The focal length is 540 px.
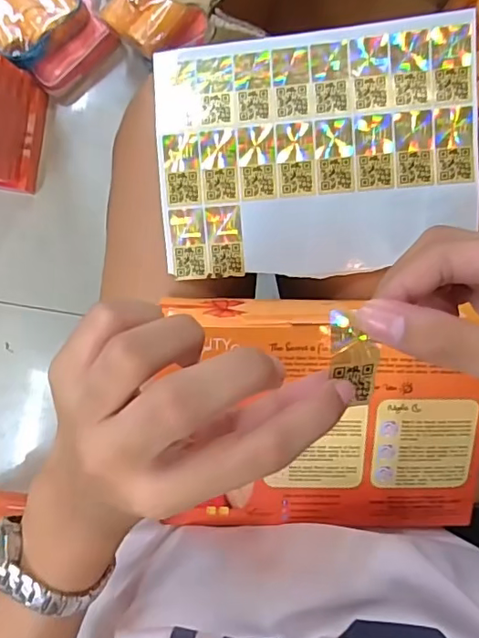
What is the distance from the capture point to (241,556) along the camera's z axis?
28.0cm

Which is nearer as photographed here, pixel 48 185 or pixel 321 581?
pixel 321 581

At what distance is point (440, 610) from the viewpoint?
25.3 cm

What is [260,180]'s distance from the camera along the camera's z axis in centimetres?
29.4

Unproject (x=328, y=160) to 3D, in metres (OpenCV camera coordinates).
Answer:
(0.048, -0.085, 0.289)

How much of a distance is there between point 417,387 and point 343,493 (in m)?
0.07

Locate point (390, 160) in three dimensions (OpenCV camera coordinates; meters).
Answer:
(0.081, -0.084, 0.286)

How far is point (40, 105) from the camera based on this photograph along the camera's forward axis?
2.303ft

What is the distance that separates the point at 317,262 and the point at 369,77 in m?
0.10

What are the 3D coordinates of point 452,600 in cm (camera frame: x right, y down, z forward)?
(9.9, 13.1, 25.2)

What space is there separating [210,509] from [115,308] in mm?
163

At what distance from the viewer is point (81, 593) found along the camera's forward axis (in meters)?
0.23

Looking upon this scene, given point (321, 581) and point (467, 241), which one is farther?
point (321, 581)

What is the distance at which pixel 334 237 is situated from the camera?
29.6cm

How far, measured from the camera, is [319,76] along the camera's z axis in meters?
0.29

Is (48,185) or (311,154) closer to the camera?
(311,154)

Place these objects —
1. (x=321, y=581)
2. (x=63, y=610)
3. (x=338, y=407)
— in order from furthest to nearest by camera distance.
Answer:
(x=321, y=581) → (x=63, y=610) → (x=338, y=407)

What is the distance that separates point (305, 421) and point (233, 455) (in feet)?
0.08

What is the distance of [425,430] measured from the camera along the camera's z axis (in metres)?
0.28

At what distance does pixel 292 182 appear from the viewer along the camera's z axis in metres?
0.29

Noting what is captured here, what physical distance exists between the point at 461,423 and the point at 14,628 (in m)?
0.23

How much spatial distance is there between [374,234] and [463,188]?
0.05 m

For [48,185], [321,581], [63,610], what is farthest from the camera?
[48,185]
